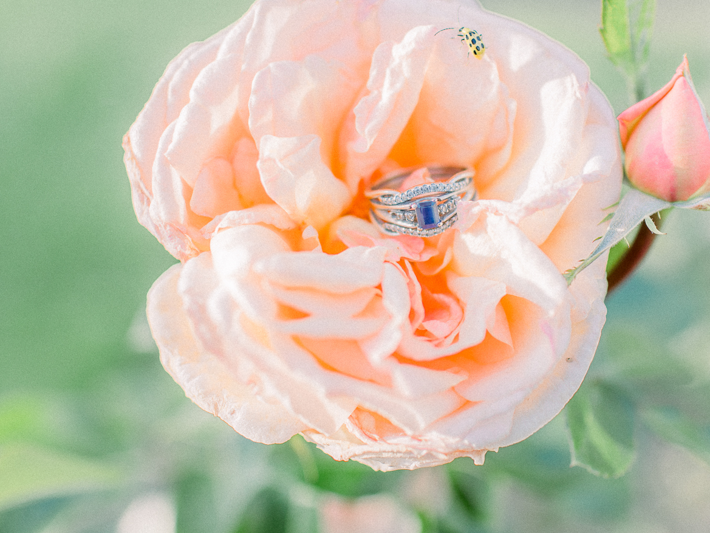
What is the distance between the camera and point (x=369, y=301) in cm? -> Point (x=369, y=301) sits about 19.0 cm away.
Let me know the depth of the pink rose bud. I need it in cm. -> Roughly 19.3 cm.
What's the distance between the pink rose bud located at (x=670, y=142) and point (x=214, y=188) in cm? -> My estimate is 7.9 cm.
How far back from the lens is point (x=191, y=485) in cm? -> The camera is 30.2 cm from point (x=191, y=485).
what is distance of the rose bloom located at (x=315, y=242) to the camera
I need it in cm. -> 20.2 cm, roughly.
